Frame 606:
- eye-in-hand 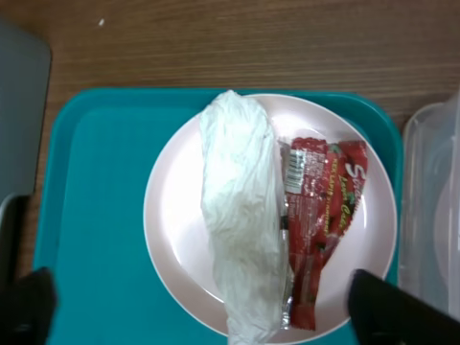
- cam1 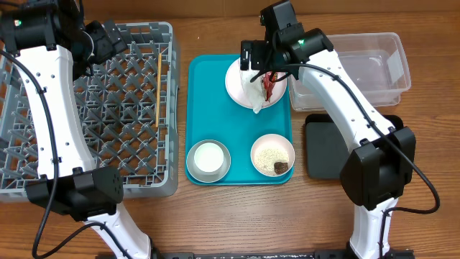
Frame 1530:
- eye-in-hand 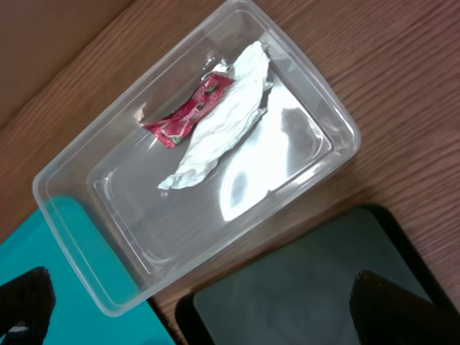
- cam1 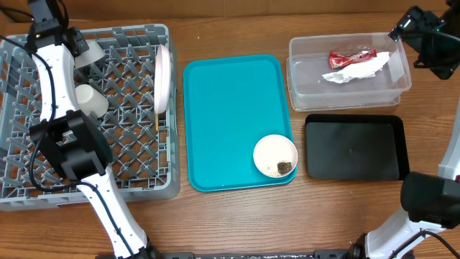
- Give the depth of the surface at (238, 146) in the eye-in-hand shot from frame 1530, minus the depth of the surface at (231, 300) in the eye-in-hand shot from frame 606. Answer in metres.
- 0.171m
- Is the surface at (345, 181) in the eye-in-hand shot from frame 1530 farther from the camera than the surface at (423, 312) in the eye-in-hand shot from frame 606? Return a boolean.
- True
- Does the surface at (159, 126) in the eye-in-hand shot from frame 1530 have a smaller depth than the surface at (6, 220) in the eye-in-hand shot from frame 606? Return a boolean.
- False
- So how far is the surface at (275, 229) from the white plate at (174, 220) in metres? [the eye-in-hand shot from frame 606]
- 0.082m
